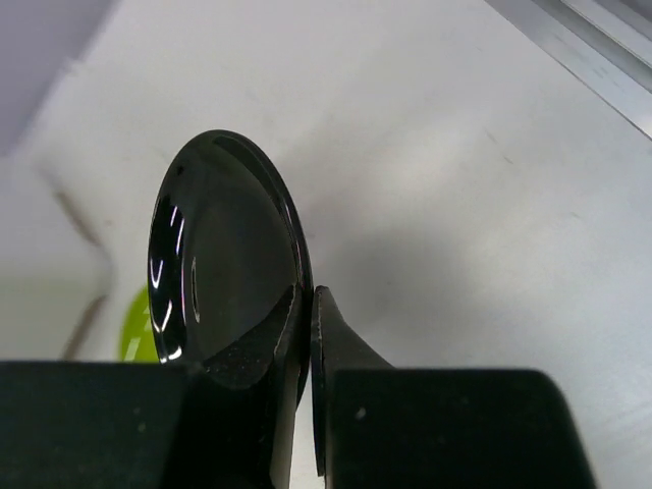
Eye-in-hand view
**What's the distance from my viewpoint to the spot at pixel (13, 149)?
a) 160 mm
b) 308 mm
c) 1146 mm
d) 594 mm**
d)

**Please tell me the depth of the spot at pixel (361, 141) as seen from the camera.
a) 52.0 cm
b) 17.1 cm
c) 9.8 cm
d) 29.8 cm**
d)

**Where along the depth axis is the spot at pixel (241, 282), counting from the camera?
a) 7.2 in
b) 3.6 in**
a)

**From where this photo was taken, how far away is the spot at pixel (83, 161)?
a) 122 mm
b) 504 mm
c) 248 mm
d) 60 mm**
b)

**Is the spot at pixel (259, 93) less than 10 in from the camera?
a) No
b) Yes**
a)

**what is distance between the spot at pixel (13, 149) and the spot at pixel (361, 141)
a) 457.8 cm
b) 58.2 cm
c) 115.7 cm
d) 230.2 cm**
b)

